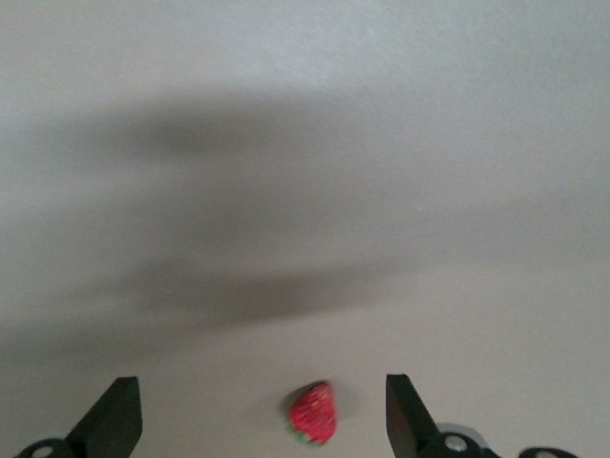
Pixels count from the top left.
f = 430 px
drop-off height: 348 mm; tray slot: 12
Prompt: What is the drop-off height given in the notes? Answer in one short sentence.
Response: The drop-off height is 348 mm.

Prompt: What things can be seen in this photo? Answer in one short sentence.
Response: A red strawberry on a plain pale surface and two black gripper fingers are in view.

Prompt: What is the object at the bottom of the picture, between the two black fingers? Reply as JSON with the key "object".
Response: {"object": "strawberry"}

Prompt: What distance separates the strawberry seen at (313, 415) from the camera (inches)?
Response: Approximately 10.8 in

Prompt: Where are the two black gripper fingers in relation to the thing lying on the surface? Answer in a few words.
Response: One on each side of it

